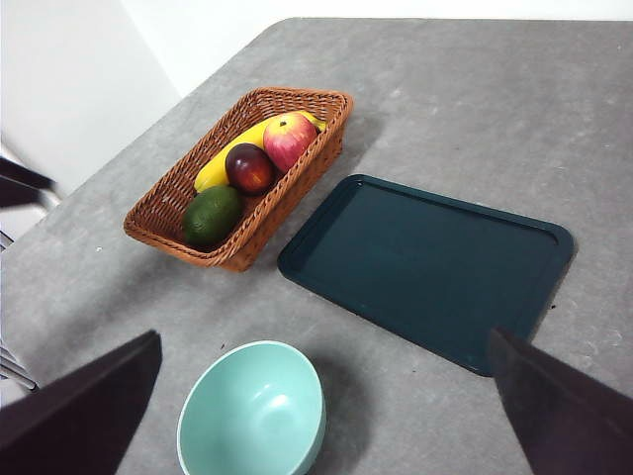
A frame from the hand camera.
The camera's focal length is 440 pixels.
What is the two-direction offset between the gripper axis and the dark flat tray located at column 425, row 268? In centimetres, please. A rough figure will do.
right by 10 cm, then down by 12 cm
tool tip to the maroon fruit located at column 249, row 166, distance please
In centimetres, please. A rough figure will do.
around 45 cm
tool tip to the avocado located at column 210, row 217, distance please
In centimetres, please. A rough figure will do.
around 42 cm
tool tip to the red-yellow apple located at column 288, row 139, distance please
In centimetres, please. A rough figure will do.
around 44 cm
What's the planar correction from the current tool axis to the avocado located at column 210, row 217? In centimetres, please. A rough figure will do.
left by 13 cm, then down by 9 cm
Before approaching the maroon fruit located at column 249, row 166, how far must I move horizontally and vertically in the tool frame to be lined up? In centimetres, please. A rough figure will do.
left by 9 cm, then down by 5 cm
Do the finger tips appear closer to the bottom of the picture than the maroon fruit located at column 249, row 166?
yes
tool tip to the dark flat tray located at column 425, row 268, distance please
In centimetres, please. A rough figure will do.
around 33 cm
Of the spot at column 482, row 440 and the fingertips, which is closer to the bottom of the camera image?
the spot at column 482, row 440
